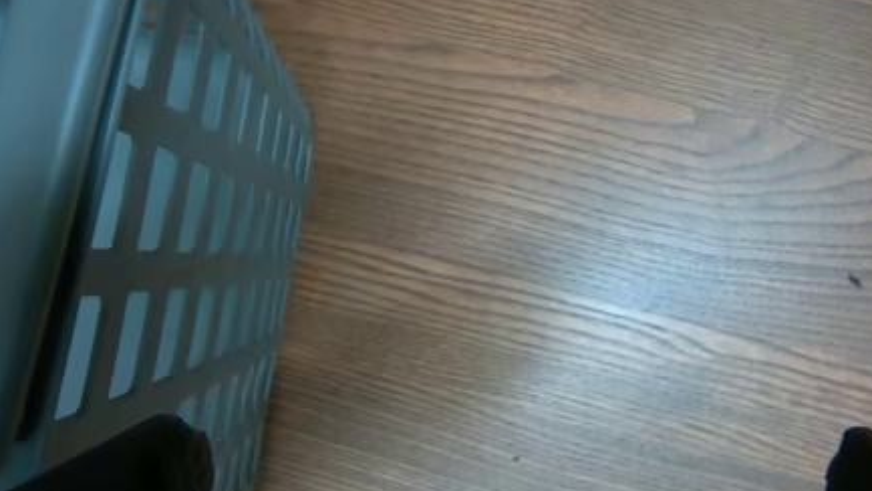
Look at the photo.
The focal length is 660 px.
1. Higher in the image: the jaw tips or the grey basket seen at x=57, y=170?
the grey basket seen at x=57, y=170
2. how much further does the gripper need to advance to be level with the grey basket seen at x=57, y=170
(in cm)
2.7
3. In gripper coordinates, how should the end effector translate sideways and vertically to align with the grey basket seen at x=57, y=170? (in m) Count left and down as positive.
(0.073, -0.034)
